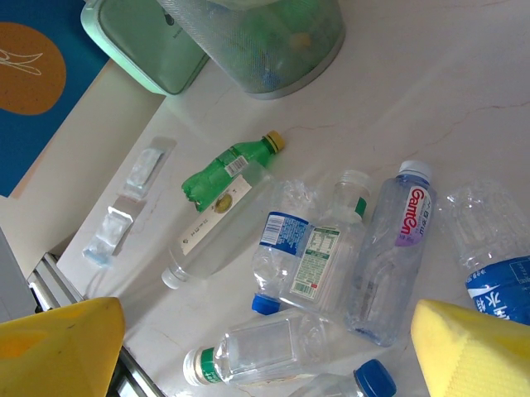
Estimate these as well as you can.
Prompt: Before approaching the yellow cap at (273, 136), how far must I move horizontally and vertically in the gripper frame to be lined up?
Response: right 10mm; down 61mm

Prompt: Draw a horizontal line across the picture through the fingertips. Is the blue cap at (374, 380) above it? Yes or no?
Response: no

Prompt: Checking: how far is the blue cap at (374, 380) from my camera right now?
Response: approximately 266mm

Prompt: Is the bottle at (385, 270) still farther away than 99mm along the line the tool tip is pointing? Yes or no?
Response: yes

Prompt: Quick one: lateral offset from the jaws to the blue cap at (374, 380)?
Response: right 90mm

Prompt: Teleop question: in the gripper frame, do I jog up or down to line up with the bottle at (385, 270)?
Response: down

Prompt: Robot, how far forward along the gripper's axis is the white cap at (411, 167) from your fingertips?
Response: approximately 241mm

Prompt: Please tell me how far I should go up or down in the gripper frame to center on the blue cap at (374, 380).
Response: down 181mm

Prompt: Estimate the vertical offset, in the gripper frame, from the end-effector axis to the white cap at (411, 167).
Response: down 48mm

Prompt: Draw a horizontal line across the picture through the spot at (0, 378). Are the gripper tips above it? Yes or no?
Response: yes

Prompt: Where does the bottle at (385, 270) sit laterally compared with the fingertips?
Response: right 107mm

